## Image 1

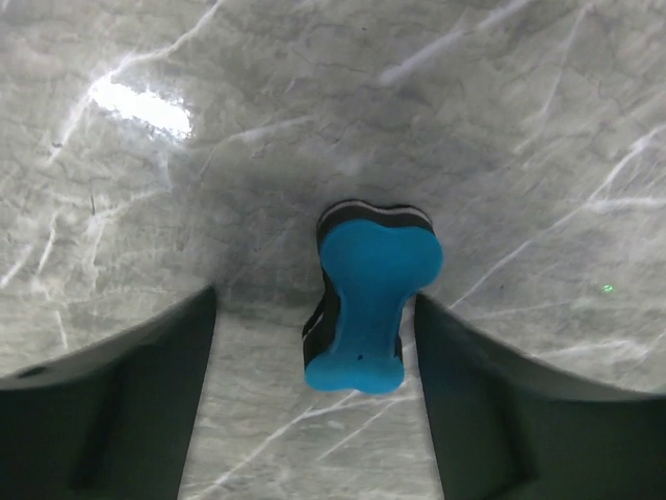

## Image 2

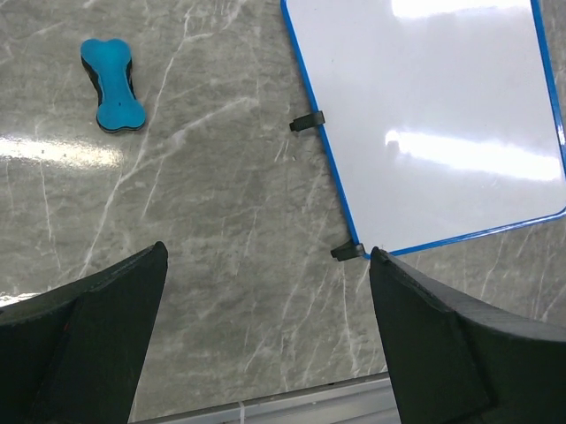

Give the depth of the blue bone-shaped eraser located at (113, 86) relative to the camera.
Close to 11.1 inches.
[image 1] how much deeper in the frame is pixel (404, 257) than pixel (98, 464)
Roughly 1.9 inches farther from the camera.
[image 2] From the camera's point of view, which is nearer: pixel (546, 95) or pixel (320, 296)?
Pixel (546, 95), I think.
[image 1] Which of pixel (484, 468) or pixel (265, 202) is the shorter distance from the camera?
It looks like pixel (484, 468) is nearer.
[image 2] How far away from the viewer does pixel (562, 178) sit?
12.5 inches.
